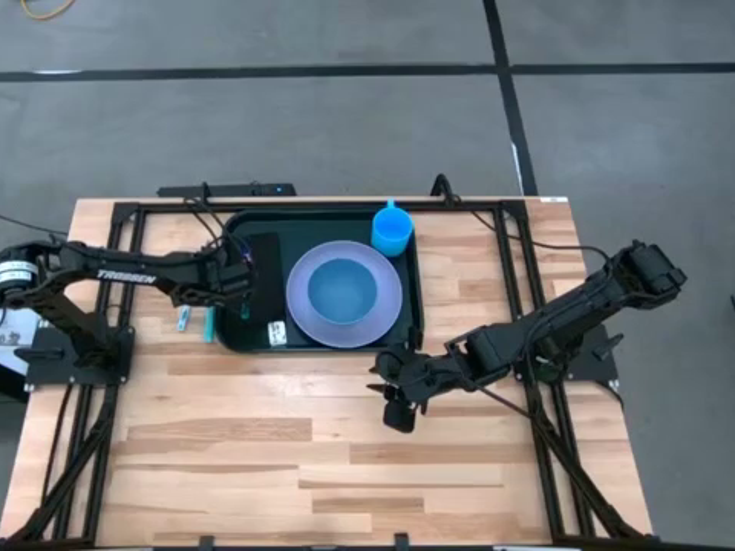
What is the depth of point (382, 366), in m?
0.794
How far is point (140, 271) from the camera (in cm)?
75.2
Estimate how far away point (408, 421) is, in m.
0.811
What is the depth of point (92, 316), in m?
0.909
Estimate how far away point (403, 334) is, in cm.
86.4
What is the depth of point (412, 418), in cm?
82.1
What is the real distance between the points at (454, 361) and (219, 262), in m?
0.484
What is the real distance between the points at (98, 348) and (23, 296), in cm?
26.2
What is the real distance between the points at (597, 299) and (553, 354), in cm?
26.3
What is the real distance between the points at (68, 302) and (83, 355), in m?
0.141
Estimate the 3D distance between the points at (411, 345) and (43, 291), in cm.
59.2
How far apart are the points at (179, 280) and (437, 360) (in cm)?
42.2
